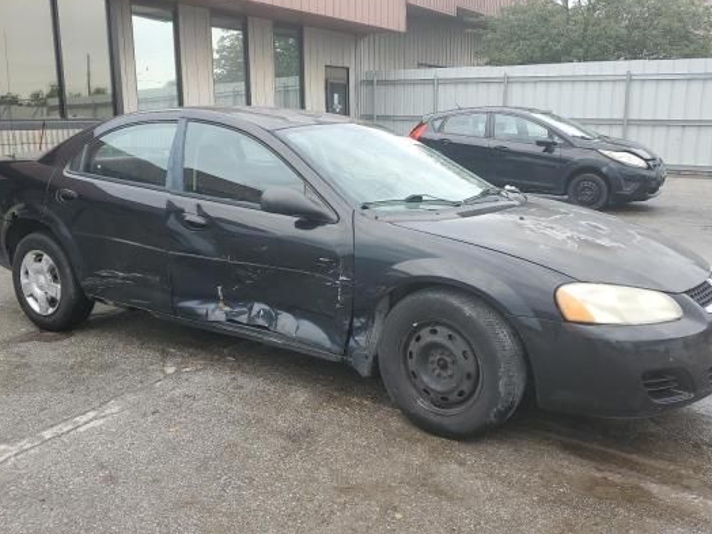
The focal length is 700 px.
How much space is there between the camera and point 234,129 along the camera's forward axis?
13.1 ft

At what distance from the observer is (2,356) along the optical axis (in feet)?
14.3

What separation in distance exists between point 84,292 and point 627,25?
2024 cm

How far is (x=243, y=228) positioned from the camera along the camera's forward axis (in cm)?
376

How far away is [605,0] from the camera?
68.7 ft

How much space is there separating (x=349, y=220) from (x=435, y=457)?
3.90ft

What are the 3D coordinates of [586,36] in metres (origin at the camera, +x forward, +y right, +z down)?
(20.69, 6.76, -6.78)

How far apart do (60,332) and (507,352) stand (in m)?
3.20

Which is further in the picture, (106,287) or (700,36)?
(700,36)

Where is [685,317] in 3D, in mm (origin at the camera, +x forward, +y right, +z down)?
(2987, 1396, 213)

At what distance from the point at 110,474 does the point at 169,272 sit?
4.60ft

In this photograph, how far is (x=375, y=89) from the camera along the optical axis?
19887 mm

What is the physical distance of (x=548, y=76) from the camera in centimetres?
1660

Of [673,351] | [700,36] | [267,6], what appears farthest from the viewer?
[700,36]

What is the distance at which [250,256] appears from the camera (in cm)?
374

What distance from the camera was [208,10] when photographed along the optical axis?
14676 mm

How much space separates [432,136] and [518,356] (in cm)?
860

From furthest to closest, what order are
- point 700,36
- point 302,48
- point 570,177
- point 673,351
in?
point 700,36, point 302,48, point 570,177, point 673,351

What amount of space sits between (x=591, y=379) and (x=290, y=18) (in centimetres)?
1478

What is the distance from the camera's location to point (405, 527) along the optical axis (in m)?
2.61

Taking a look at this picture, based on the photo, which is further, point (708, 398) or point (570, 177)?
point (570, 177)

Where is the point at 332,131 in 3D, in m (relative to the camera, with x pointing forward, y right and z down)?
(4.19, -0.14, -0.81)

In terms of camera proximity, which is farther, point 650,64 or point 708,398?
point 650,64
